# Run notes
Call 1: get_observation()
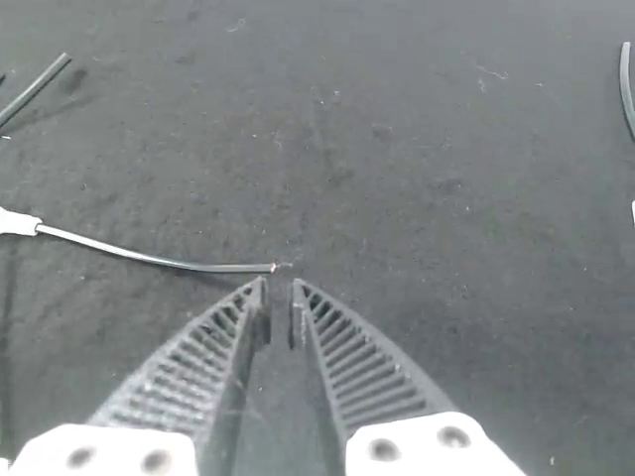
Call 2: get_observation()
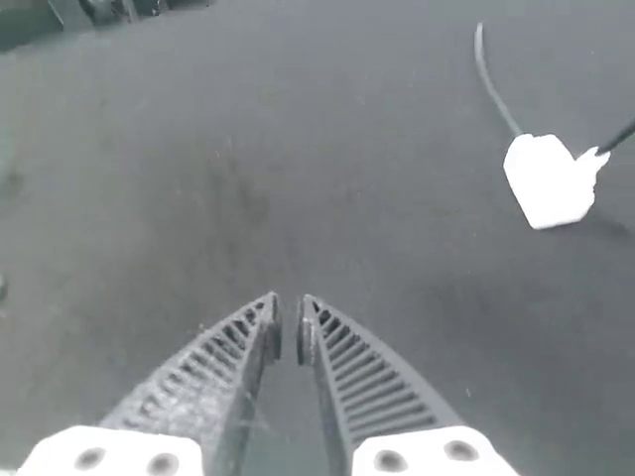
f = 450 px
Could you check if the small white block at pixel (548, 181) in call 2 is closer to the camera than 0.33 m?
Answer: yes
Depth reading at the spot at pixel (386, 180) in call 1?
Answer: 0.243 m
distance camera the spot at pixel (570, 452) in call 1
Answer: 0.175 m
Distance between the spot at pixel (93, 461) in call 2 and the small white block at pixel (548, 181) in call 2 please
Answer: 0.244 m
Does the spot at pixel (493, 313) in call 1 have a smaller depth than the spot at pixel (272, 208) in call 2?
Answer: yes
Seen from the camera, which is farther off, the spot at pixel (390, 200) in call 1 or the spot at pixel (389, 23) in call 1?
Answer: the spot at pixel (389, 23) in call 1
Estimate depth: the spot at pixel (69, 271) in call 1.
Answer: 0.218 m
